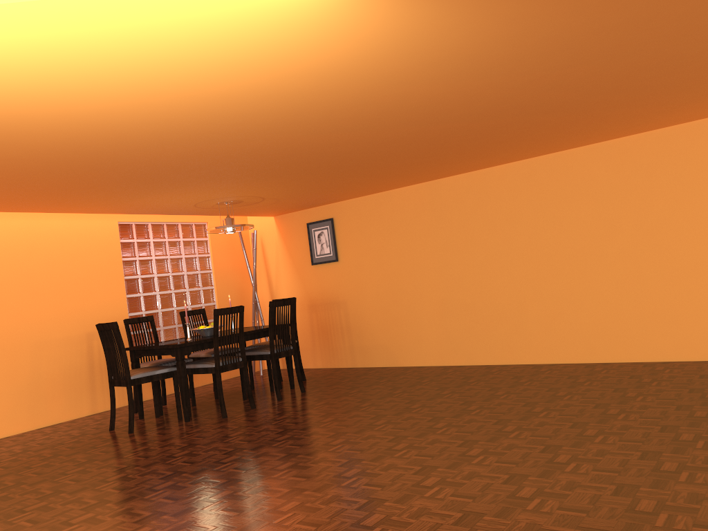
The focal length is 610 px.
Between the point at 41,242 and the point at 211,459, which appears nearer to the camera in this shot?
the point at 211,459

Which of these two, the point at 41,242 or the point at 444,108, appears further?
the point at 41,242

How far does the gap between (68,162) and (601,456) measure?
3.06 meters

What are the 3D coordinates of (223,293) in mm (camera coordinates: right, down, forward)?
(-1430, 307, 6730)

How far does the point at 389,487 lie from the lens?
8.40 ft

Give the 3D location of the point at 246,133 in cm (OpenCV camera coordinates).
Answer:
(-56, -69, 321)

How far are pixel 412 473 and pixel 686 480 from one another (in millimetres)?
1074

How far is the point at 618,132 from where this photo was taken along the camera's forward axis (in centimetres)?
445

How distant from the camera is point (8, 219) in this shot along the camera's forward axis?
16.5ft

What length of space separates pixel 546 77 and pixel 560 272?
2436 mm

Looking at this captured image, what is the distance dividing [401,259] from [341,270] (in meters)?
0.74

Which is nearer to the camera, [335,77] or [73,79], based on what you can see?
[73,79]

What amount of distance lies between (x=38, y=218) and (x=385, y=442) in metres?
3.70

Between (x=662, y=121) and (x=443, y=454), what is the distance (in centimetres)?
287

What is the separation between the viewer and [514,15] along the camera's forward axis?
212cm

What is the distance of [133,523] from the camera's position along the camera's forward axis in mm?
2516

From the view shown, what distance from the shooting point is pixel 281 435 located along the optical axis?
3.72 metres

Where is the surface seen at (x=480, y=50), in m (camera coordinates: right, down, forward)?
(0.50, -0.85, 2.42)

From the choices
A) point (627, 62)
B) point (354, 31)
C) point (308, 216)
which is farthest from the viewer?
point (308, 216)

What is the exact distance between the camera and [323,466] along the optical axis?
2.98 m

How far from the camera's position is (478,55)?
8.10ft

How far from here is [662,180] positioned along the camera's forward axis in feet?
14.8

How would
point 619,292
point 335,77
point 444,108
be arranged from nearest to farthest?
point 335,77
point 444,108
point 619,292
